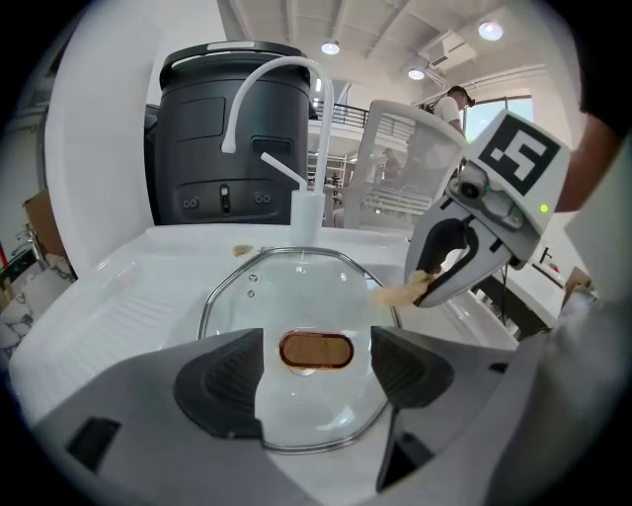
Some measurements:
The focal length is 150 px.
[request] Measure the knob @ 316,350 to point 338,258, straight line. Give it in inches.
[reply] about 6.6 in
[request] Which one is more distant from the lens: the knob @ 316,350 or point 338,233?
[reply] point 338,233
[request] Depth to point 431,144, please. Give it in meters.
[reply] about 0.398 m
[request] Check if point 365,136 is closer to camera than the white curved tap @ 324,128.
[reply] no
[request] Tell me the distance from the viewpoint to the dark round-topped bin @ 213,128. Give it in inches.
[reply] about 12.0 in
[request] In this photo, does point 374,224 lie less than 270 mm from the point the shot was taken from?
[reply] no
